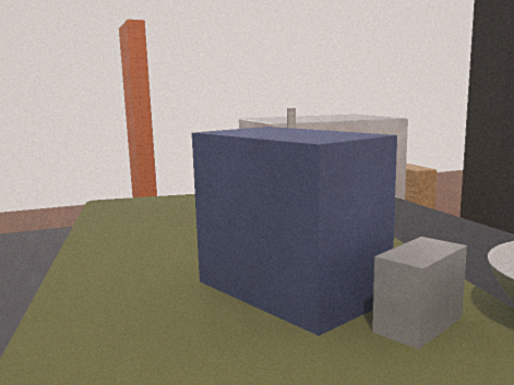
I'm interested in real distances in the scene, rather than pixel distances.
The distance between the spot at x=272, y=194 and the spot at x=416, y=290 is 9.5 centimeters.
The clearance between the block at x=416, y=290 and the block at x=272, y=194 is 1.5 centimeters.
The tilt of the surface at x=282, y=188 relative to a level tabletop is 90 deg.
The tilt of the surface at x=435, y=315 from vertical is 0 deg.
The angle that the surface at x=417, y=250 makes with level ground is 0 deg.
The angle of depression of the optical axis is 11 deg.
